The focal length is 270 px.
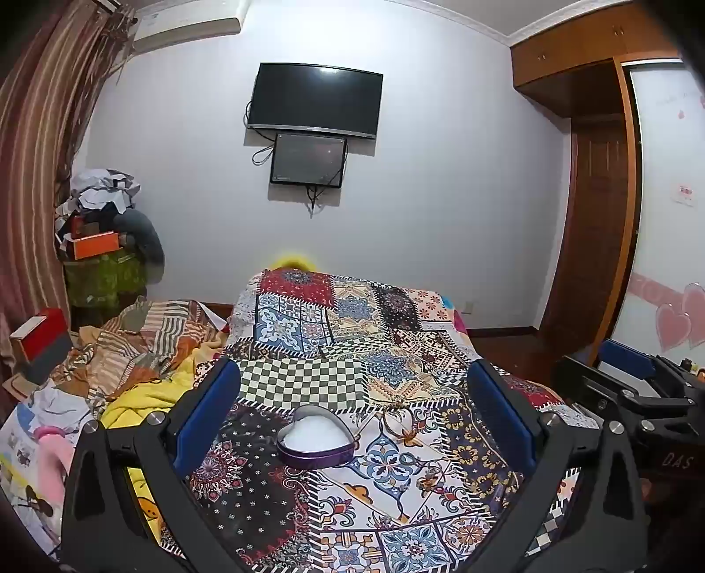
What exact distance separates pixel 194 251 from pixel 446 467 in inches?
65.43

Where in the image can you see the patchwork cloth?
[397, 507]

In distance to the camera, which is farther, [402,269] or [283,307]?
[402,269]

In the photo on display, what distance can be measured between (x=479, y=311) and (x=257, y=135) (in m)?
1.986

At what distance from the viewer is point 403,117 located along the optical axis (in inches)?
55.57

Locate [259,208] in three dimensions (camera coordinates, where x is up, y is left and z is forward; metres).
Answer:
(0.434, 0.541, 1.455)

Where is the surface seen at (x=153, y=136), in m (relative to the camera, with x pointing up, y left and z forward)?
(0.923, 1.255, 1.159)

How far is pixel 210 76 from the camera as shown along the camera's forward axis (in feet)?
3.665

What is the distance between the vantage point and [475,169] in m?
1.581

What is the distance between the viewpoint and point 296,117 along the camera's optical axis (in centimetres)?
126.6

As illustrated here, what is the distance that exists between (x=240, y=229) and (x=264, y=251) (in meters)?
0.197

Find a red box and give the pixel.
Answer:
[40, 335]

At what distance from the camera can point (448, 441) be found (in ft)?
1.150

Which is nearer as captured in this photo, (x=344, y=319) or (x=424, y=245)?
(x=344, y=319)

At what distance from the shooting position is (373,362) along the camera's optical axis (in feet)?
1.614

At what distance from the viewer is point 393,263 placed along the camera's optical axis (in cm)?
170.5

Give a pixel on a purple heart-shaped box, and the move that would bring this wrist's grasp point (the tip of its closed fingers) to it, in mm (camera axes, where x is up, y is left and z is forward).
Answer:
[316, 441], offset (-171, 48, 179)

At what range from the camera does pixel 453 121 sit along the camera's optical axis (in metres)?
1.457

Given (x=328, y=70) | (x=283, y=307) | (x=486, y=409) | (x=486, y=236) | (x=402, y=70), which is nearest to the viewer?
(x=486, y=409)

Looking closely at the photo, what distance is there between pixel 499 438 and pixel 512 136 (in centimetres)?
217.6

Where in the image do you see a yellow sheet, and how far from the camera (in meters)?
(141, 397), 0.342 meters
